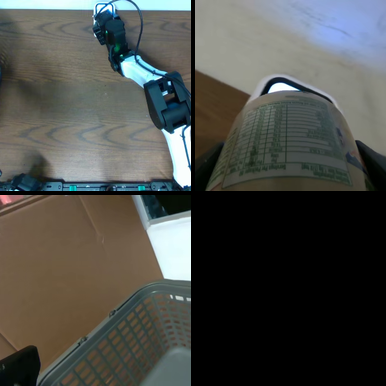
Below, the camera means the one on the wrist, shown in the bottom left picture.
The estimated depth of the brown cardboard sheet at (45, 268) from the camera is 21.8 inches.
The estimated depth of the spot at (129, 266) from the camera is 28.6 inches.
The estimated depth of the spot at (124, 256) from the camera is 27.8 inches.
